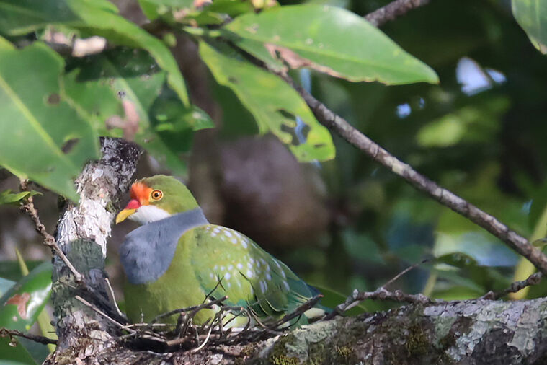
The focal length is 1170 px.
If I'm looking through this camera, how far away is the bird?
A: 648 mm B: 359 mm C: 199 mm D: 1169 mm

D

